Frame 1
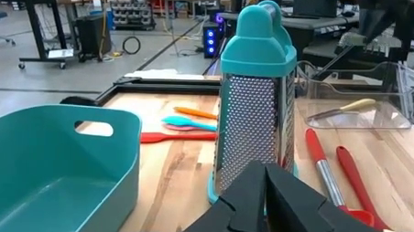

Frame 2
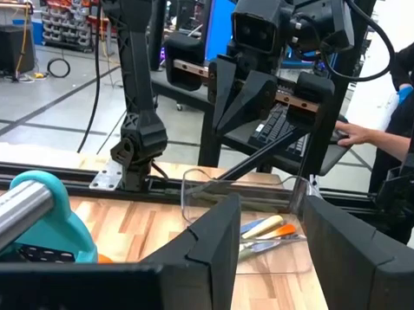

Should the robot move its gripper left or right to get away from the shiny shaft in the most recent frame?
right
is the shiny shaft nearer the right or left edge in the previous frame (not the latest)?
right
